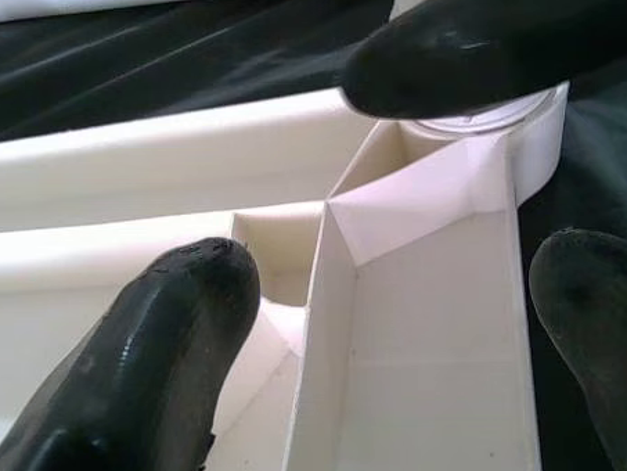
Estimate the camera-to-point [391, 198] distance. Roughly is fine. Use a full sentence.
In this image, the depth of point [391, 198] is roughly 0.18 metres.
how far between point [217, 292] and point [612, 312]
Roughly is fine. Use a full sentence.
distance from point [217, 292] to point [612, 312] is roughly 0.06 metres
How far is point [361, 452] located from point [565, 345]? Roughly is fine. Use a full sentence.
The distance from point [361, 452] to point [565, 345] is 0.08 metres.
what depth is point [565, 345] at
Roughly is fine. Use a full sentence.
In this image, the depth of point [565, 345] is roughly 0.09 metres.
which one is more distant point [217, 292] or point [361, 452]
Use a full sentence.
Of the two, point [217, 292] and point [361, 452], the farther is point [361, 452].
